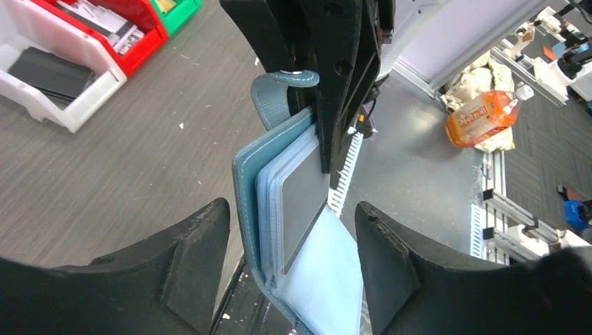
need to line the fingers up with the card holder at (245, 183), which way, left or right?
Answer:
Left!
